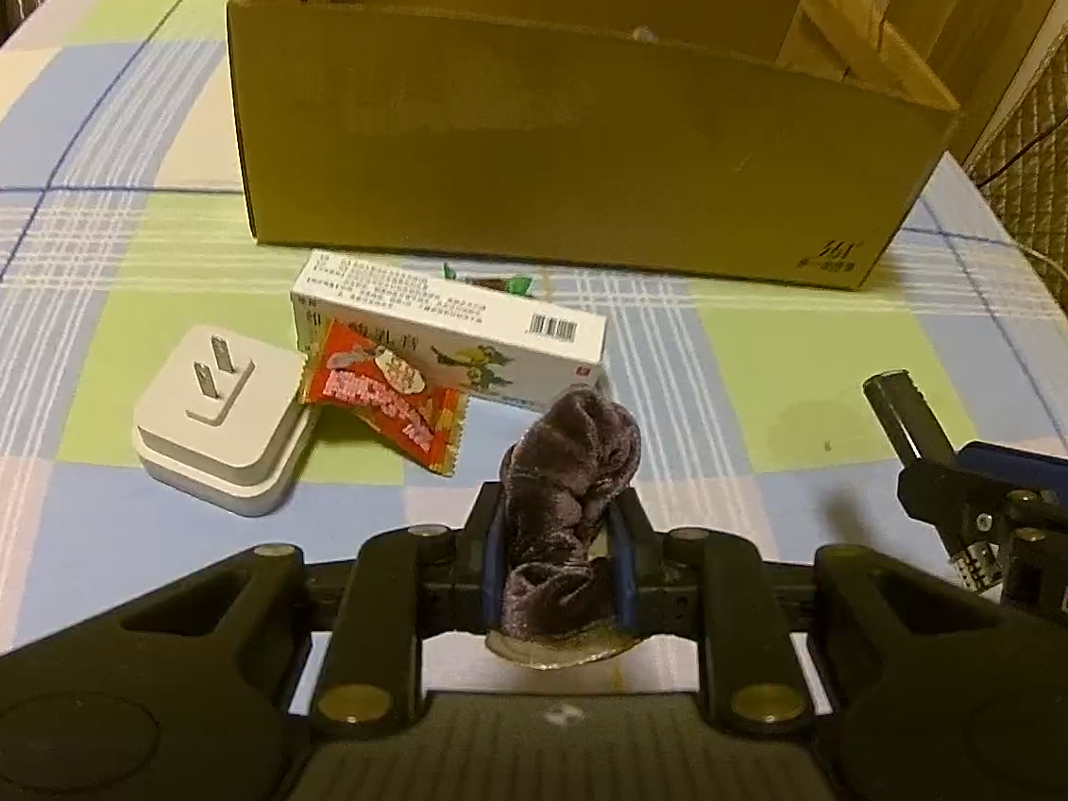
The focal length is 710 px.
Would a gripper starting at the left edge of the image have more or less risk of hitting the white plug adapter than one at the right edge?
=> More
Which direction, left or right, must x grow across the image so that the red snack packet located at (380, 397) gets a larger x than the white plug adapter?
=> Right
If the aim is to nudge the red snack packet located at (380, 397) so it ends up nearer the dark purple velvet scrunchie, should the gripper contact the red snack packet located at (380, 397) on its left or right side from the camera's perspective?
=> Left
